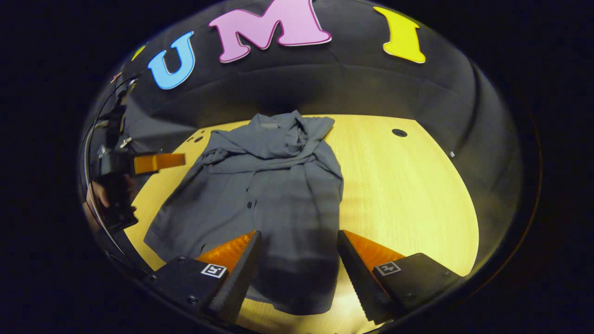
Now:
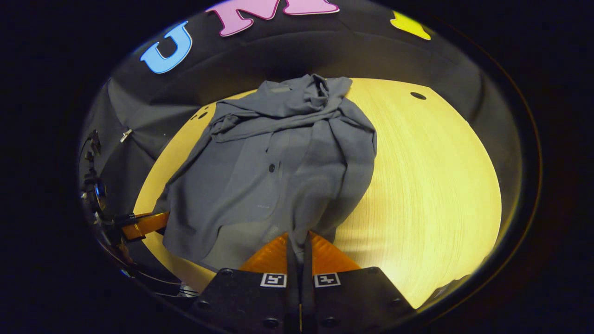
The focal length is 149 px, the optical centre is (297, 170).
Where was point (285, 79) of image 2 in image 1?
[275, 113]
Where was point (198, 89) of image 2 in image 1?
[197, 113]
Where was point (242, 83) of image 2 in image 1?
[236, 113]
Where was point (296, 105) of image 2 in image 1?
[276, 150]
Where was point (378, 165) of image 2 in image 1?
[340, 208]
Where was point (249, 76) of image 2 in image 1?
[243, 108]
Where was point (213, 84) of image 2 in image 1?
[210, 110]
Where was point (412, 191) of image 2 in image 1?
[368, 233]
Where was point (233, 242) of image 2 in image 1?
hidden
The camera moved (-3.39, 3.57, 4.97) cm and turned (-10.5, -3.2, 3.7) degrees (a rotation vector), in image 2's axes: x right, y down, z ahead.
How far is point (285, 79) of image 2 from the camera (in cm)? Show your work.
Same point in image 1: (275, 113)
Lens distortion: too large to triangulate
Depth ≈ 48.1 cm
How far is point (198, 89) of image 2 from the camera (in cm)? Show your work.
Same point in image 1: (197, 113)
Lens distortion: too large to triangulate
Depth ≈ 48.5 cm
